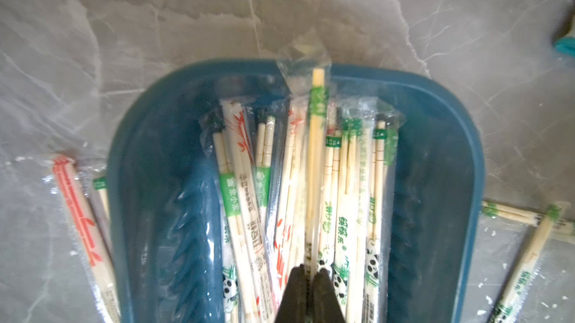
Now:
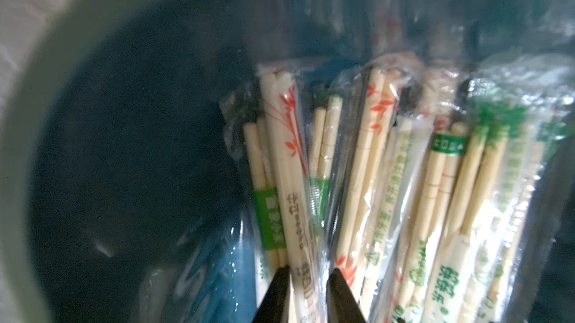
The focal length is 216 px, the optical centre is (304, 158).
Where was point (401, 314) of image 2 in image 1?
[321, 257]
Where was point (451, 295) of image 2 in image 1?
[345, 235]
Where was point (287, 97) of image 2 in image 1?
[239, 116]
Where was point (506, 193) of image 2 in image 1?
[363, 167]
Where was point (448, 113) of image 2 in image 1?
[332, 125]
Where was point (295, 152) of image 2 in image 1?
[245, 149]
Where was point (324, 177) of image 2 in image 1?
[266, 166]
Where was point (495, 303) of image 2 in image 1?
[375, 241]
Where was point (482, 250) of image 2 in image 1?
[358, 203]
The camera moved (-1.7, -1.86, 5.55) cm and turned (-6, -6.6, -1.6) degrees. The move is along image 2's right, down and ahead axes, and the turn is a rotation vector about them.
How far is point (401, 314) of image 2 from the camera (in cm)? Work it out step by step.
Match in image 1: (321, 257)
Lens distortion: small, but non-square pixels can throw off triangulation
Depth by eye ≈ 10.0 cm
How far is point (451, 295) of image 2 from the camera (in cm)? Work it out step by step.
Match in image 1: (345, 235)
Lens distortion: small, but non-square pixels can throw off triangulation
Depth by eye ≈ 8.9 cm
